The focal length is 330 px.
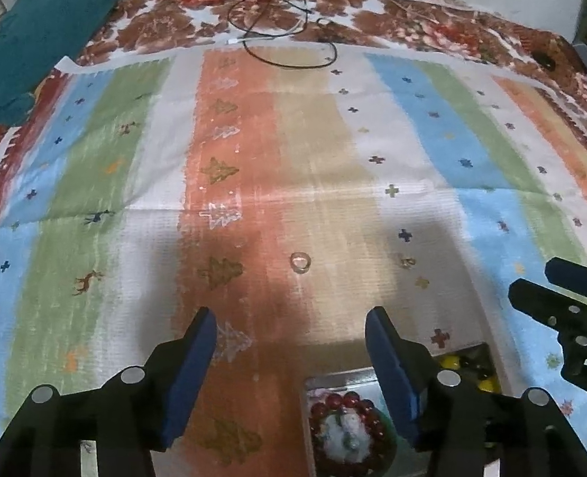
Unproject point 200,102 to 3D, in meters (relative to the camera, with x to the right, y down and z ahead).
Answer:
(-0.137, -0.199, 0.435)

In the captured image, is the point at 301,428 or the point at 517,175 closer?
the point at 301,428

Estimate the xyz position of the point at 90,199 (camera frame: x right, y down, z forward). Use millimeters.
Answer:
(-237, -45, 325)

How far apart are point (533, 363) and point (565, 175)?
0.391 metres

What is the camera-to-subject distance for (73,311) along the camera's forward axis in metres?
0.248

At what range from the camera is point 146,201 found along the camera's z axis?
0.325 m

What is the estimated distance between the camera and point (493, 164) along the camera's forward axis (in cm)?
40.9

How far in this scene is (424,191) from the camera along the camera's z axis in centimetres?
36.1

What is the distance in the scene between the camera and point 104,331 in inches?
9.48

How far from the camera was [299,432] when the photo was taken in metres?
0.211

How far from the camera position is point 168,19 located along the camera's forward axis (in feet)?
2.007

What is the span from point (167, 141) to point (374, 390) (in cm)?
36.5

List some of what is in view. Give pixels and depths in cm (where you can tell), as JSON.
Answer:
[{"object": "striped cloth", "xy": [338, 182], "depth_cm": 36.1}, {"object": "smaller ring", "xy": [406, 263]}, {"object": "black cable", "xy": [285, 29]}, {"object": "red bead bracelet", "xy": [351, 431]}, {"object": "teal cloth", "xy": [36, 50]}]

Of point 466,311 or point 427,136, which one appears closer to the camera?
point 466,311

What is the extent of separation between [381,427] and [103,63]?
2.503ft

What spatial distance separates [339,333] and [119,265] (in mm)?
213

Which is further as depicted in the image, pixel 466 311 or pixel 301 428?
pixel 466 311

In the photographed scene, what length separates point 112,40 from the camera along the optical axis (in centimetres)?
56.8
